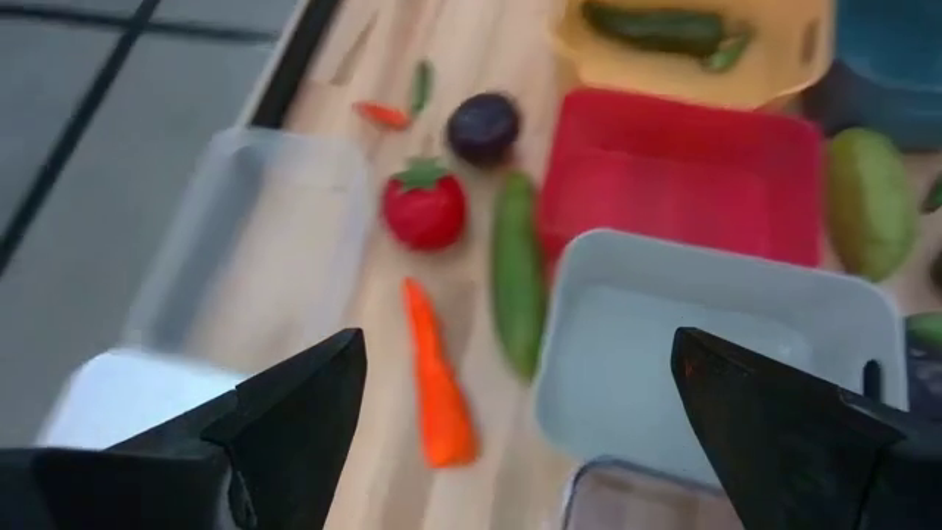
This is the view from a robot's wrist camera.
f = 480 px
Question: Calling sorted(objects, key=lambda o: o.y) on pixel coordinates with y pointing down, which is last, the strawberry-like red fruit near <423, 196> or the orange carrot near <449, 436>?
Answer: the orange carrot

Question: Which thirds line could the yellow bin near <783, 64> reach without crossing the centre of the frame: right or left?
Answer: right

